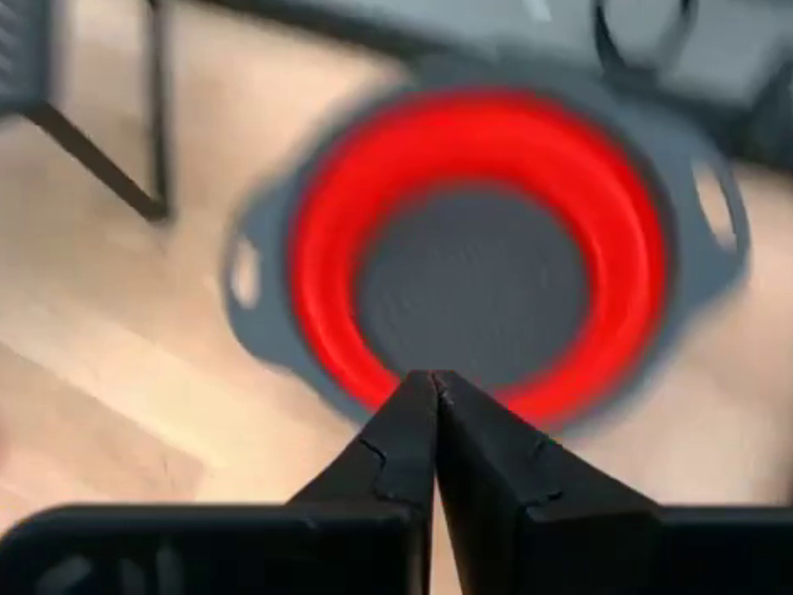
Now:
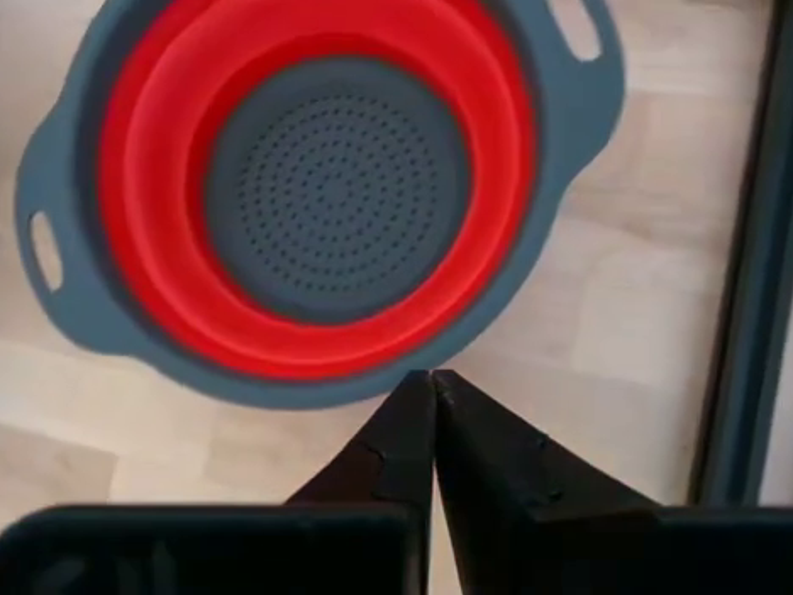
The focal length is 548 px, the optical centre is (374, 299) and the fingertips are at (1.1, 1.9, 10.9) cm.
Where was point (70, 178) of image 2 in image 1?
[279, 226]
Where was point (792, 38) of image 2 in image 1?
out of view
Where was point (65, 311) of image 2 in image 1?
[246, 324]
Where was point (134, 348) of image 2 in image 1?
[296, 365]
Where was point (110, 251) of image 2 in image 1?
[293, 289]
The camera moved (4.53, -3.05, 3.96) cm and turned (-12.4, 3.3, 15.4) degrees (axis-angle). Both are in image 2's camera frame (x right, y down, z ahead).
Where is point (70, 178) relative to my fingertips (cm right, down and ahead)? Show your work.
In image 1: (279, 226)
Lens distortion: small
With the camera's turn undone = (279, 226) rotated by (12.4, -3.3, -15.4) degrees = (207, 134)
Parallax in x = 207 - 70 = 137 px
Pixels from centre = 207 - 374 = -167 px
Depth = (focal length * move right - pixels from centre * move ahead) / parallax = (548 * 4.53 - (-167) * 3.96) / 137 = (2482.44 - (-661.32)) / 137 = 3143.76 / 137 = 22.9 cm
Right of the camera = (x - centre x) * depth / focal length = (70 - 374) * 22.9 / 548 = -12.7 cm
Down from the camera = (y - centre y) * depth / focal length = (178 - 299) * 22.9 / 548 = -5.1 cm
Offset = (right, down, depth) - fingertips = (-12.7, -5.1, 22.9) - (1.1, 1.9, 10.9) = (-13.8, -7.0, 12.0) cm
Would closing now pinch that exact spot? no
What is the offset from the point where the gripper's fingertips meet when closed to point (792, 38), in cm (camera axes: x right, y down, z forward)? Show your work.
In image 1: out of view, so can't triangulate
Estimated depth: about 24.6 cm
Right of the camera: about 19.0 cm
Down from the camera: about -11.9 cm
Offset = (right, down, depth) - fingertips = (19.0, -11.9, 24.6) - (1.1, 1.9, 10.9) = (17.9, -13.8, 13.7) cm
Would closing now pinch that exact spot? no
